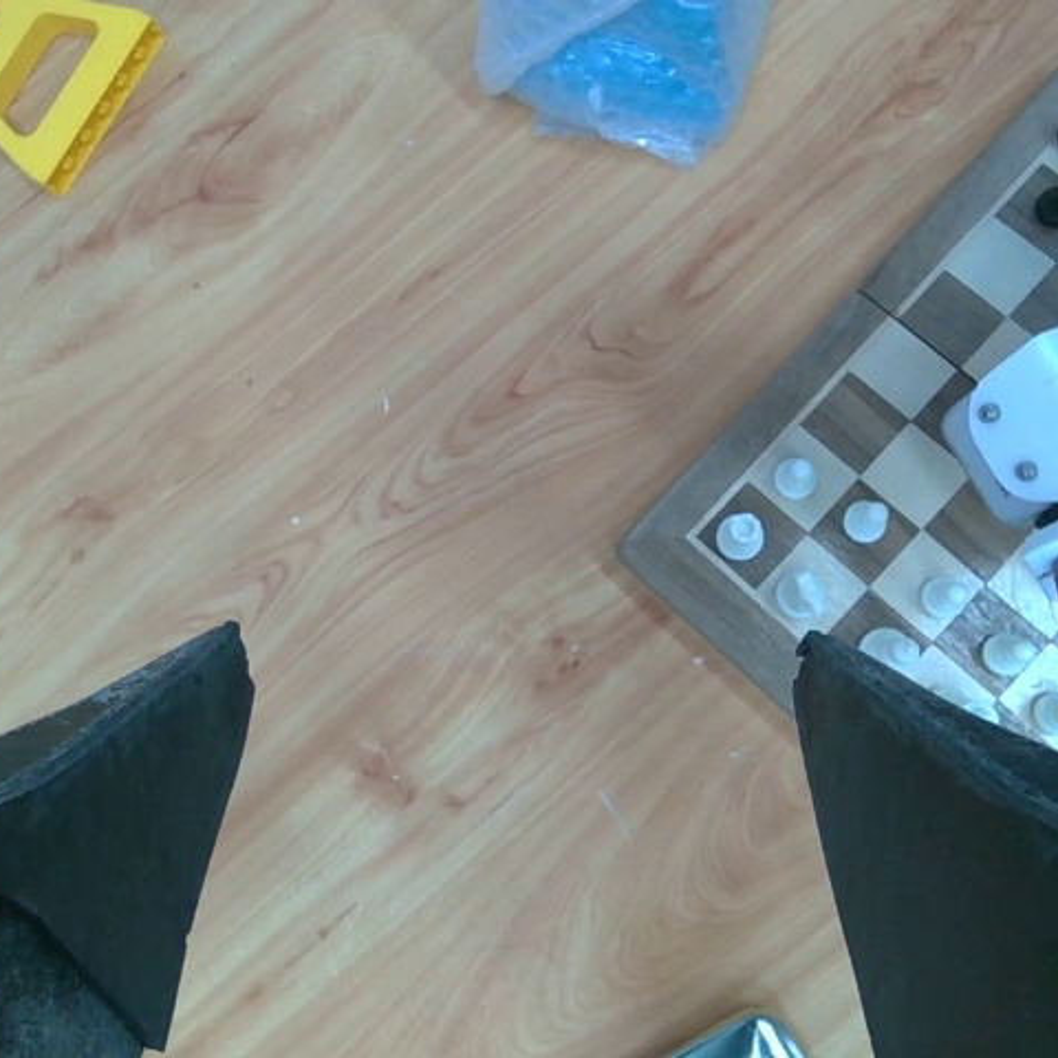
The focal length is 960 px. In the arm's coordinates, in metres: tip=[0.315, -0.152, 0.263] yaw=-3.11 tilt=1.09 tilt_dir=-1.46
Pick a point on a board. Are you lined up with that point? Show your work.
Board: pixel (684, 578)
Spot straight below the gripper: (616, 695)
Gap right in the picture ≈ 0.028 m
Gap up in the picture ≈ 0.044 m
Picture right, in the arm's axes = (cos(yaw), sin(yaw)) = (cos(-3.11), sin(-3.11)) = (-1.000, -0.032)
Picture up, in the arm's axes = (-sin(yaw), cos(yaw)) = (0.032, -1.000)
Move = gap right * picture right + gap up * picture up = 0.028 * (-1.000, -0.032) + 0.044 * (0.032, -1.000) = (-0.027, -0.045) m
New position = tip + move = (0.315, -0.152) + (-0.027, -0.045) = (0.288, -0.197) m
Distance to move = sqrt((-0.027)^2 + (-0.045)^2) = 0.052 m
Lined up (within 0.02 m)? 0.052 >= 0.02, so no
